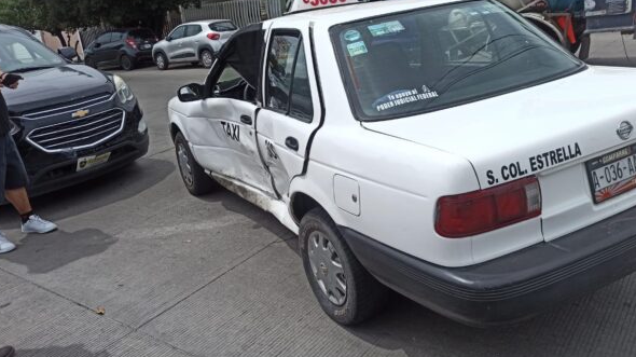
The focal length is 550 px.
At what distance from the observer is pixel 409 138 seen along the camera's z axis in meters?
2.48

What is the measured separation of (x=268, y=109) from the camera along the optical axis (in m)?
3.61

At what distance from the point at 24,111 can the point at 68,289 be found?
7.37 feet

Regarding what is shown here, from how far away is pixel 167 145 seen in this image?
316 inches

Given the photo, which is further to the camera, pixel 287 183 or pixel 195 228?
pixel 195 228

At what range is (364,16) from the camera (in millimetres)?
3224

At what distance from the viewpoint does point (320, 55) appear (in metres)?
3.08

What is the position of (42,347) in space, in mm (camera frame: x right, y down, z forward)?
(-1649, 1013, 3301)

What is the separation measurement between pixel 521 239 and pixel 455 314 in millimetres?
417

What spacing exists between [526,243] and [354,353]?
1.11 m

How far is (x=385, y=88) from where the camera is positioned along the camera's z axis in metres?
2.89

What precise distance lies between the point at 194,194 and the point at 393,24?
124 inches

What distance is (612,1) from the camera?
8832 millimetres

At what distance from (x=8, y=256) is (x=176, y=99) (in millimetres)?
2023

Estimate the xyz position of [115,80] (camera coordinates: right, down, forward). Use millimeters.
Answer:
(-2369, -1150, 6467)

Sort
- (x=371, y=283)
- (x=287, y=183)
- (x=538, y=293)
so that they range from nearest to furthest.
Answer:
(x=538, y=293) < (x=371, y=283) < (x=287, y=183)

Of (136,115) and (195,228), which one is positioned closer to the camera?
(195,228)

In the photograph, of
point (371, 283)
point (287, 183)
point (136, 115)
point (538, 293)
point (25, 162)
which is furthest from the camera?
point (136, 115)

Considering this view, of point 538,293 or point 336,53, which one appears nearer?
point 538,293

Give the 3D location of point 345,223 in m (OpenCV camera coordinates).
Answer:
(0.14, 0.23, 2.77)

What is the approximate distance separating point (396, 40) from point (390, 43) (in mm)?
43

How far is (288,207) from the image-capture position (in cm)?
353

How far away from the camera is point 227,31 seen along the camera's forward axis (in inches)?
711
